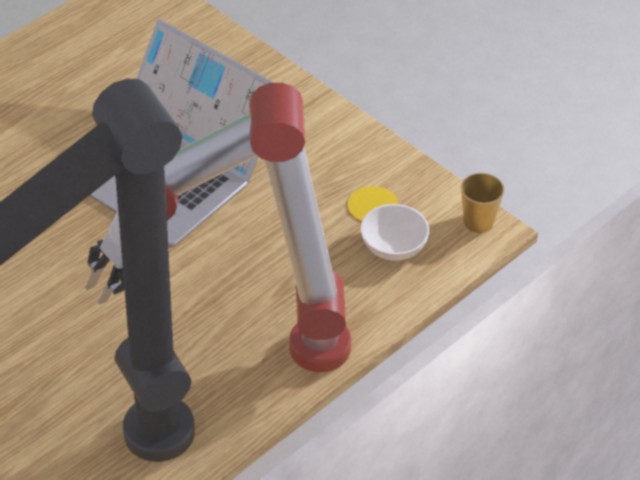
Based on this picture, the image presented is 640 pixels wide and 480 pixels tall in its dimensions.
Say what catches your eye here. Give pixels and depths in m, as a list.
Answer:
- cup (481, 201): 3.208 m
- coaster (369, 200): 3.240 m

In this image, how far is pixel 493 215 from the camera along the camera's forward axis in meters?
3.155

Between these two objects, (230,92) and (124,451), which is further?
(230,92)

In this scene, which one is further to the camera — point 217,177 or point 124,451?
point 217,177

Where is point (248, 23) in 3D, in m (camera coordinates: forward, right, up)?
(4.812, -0.207, 0.628)

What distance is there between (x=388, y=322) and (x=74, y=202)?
882mm

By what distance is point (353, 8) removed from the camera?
15.950 feet

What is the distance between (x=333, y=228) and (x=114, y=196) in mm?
432

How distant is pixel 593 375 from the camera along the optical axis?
2733 mm

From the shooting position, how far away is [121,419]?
2.883 m

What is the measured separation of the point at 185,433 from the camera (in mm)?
2821

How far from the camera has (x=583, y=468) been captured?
2.967 metres

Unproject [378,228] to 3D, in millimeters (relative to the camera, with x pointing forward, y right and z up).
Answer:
(3176, 112, 22)

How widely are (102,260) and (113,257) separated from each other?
0.124 feet

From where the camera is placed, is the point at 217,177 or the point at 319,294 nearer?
the point at 319,294

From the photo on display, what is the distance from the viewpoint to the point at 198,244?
316.3cm

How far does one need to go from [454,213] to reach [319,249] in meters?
0.537

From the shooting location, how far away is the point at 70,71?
3.494 m
